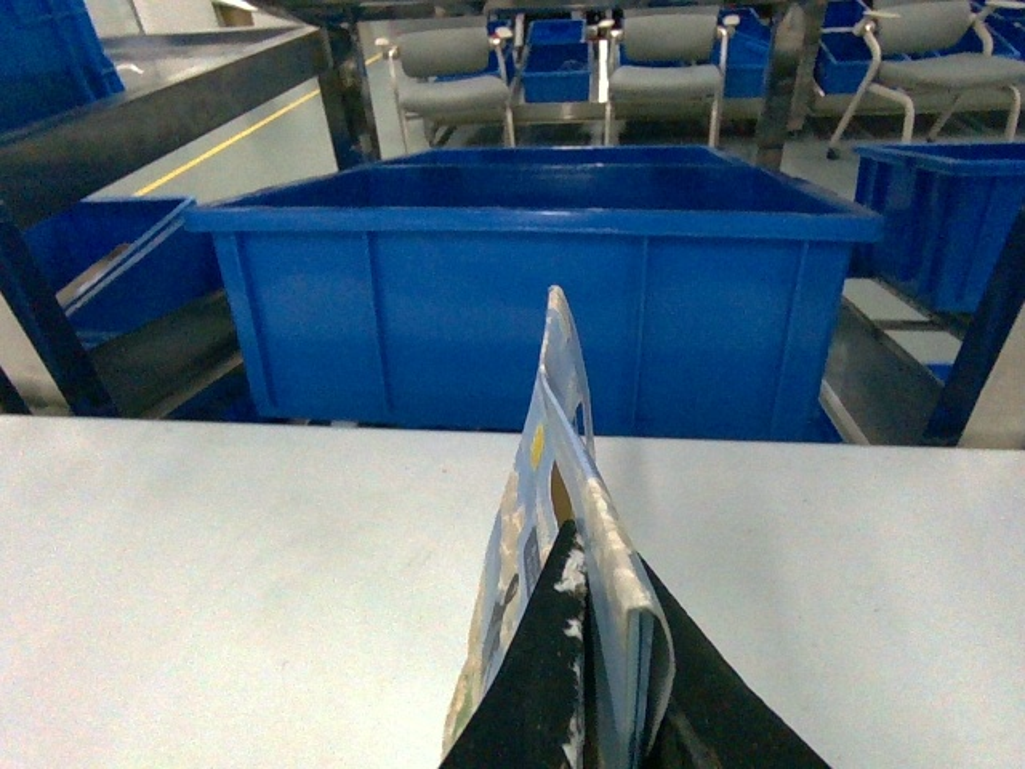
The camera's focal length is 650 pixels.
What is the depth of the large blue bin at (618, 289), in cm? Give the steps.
Actual span ≈ 43.6 cm
Edges: (224, 275), (839, 297)
Span in the image = sqrt((839 - 224)^2 + (297 - 275)^2) = 615 px
Depth = focal length * actual span / span in the image = 650 * 43.6 / 615 = 46.1 cm
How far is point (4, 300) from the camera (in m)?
0.43
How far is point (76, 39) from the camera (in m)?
0.61
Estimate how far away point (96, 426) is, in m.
0.45
